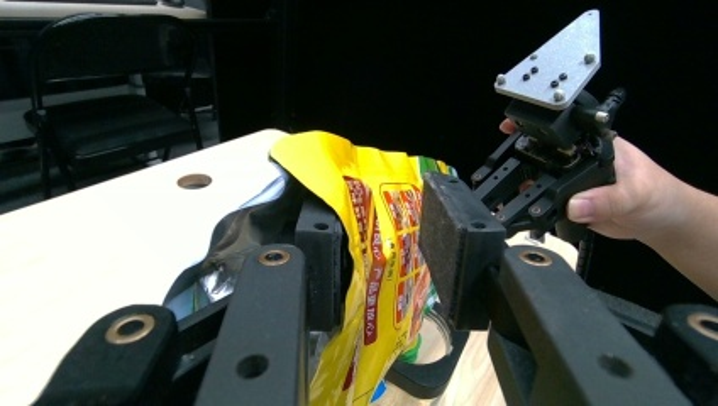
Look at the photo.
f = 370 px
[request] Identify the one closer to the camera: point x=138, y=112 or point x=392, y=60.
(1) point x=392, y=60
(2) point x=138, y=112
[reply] 1
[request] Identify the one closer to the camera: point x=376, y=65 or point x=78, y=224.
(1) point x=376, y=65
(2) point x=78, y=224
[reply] 2
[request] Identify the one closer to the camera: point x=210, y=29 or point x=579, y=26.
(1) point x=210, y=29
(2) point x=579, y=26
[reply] 2
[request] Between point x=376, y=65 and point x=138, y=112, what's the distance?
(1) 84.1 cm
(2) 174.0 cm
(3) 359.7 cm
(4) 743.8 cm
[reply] 1
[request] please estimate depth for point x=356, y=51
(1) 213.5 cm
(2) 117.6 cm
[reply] 2
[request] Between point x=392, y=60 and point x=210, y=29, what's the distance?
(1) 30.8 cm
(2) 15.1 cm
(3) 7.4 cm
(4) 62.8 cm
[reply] 4
